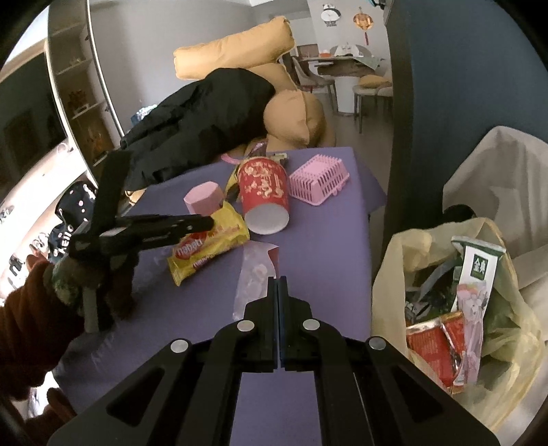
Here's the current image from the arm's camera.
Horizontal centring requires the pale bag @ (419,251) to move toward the left.
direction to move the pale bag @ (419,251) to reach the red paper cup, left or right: left
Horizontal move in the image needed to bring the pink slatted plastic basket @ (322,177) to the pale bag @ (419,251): right.
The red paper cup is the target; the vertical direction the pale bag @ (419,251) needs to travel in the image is up.
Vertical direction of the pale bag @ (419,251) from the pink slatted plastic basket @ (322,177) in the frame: down
